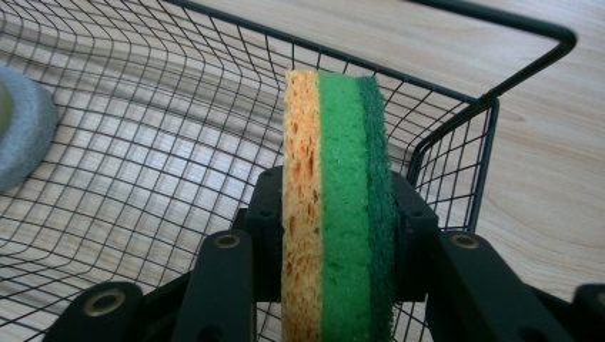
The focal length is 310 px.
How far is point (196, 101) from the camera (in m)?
0.20
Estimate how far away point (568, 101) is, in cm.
21.0
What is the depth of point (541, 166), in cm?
19.9
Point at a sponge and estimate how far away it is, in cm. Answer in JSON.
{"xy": [337, 195], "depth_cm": 7.2}
